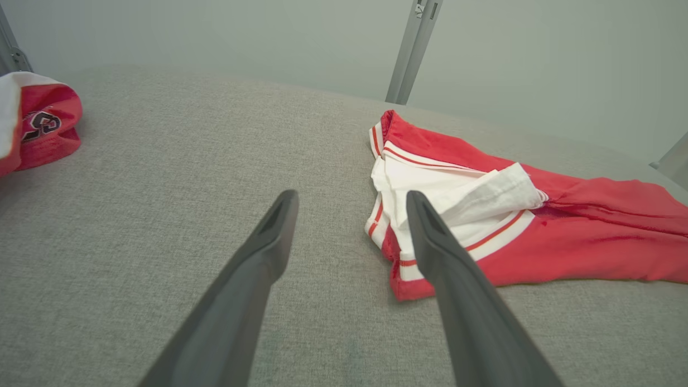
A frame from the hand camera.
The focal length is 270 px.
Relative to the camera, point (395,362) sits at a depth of 0.166 m.
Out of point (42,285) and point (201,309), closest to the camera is point (201,309).
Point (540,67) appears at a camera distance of 0.716 m.
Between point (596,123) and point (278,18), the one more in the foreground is point (278,18).
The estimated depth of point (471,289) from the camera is 0.068 m.
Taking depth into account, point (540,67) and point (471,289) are 0.900 m apart.
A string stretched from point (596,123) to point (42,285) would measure 1.218 m.
